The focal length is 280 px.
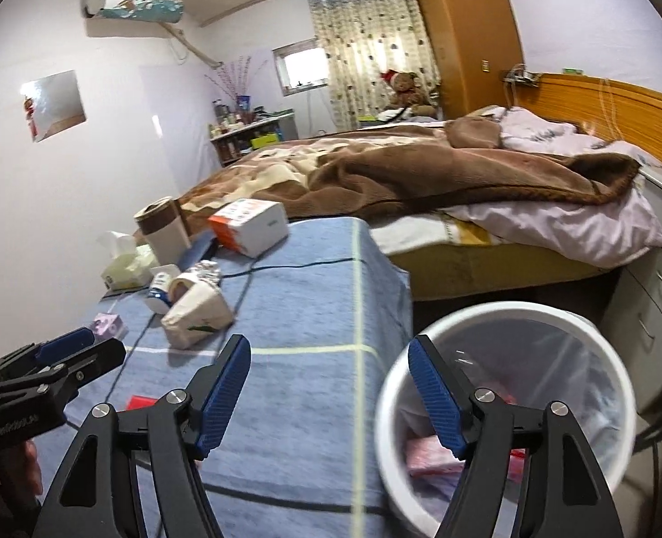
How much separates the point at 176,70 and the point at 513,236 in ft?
8.577

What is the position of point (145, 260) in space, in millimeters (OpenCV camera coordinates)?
(-380, -17, 484)

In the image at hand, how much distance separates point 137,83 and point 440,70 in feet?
7.865

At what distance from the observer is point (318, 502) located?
0.146m

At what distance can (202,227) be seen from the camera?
79.6cm

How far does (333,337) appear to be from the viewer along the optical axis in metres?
0.278

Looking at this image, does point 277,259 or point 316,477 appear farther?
point 277,259

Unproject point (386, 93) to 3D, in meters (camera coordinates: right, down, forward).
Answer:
(0.515, -1.622, 2.194)

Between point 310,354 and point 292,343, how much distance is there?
0.027 meters

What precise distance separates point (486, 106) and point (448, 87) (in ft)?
1.661

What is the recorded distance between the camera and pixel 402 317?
0.493 meters

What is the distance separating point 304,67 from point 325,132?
72.0cm

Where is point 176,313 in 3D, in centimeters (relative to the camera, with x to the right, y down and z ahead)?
(-18.0, 5.2, 29.1)

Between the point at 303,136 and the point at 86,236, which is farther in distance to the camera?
the point at 303,136

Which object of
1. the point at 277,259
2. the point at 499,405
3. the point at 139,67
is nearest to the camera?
the point at 499,405

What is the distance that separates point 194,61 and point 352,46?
148.5cm

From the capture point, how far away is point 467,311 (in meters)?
0.255

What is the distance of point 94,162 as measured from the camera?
1.094 m

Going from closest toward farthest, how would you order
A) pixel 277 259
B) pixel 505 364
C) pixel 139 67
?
pixel 505 364 → pixel 277 259 → pixel 139 67

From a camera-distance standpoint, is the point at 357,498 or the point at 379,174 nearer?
the point at 357,498

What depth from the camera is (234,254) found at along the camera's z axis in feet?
1.603

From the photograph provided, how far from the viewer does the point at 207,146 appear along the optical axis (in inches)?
86.96

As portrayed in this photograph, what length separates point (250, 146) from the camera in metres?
2.390
